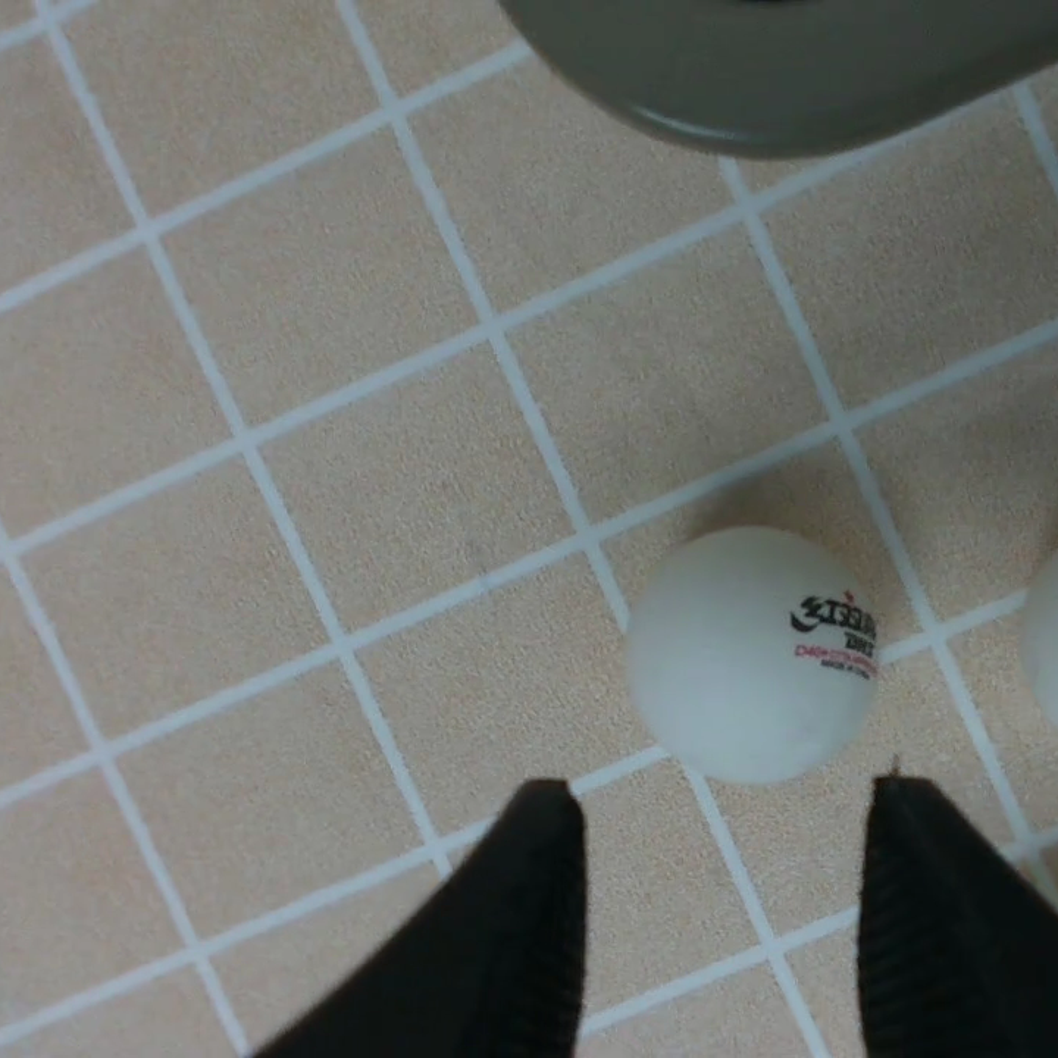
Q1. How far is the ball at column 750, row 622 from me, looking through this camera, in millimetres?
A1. 194 millimeters

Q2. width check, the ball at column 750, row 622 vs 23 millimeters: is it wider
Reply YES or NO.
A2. YES

